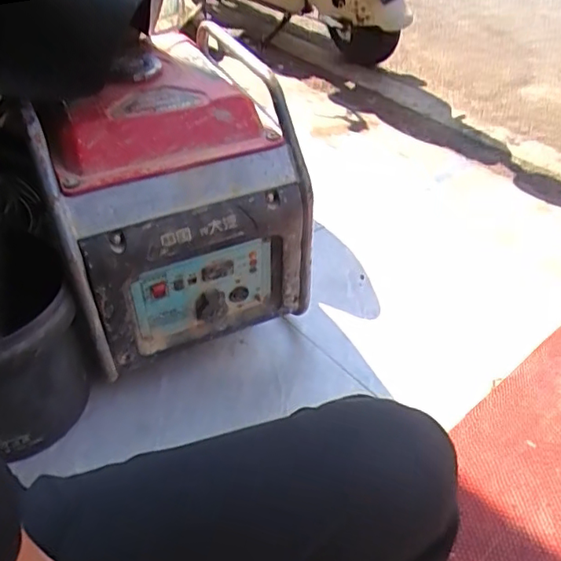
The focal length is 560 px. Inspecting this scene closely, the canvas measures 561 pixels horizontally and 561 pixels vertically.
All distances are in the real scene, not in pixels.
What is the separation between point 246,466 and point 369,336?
2.538 ft

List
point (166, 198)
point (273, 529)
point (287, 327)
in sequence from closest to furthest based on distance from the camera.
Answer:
point (273, 529) < point (166, 198) < point (287, 327)

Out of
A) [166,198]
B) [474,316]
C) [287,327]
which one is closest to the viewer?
[166,198]

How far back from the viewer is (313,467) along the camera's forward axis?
16.54 inches

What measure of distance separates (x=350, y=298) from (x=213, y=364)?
313 millimetres

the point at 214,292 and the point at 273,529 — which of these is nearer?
the point at 273,529

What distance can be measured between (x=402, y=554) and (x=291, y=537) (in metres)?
0.080

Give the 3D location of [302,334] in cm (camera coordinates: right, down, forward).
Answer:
(4.3, 10.6, 110.7)

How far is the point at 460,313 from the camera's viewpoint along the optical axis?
1.665 metres

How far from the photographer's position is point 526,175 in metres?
1.540

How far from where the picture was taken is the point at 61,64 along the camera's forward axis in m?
0.850

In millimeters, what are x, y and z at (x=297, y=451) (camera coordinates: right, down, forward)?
(13, 128, 423)

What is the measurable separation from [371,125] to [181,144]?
109.7 centimetres

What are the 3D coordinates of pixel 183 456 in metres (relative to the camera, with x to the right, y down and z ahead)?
(-0.075, 0.136, 0.435)

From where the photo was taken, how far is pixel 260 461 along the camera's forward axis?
42.8 centimetres

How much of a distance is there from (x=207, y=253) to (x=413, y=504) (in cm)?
53.4

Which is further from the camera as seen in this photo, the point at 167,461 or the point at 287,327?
the point at 287,327

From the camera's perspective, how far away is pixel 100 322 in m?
0.861

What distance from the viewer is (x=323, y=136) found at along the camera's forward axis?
1738 mm

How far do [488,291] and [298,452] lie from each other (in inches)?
51.89

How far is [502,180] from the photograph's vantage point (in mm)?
1549

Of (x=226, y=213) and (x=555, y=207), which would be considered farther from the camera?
(x=555, y=207)

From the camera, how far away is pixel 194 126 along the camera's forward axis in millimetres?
877
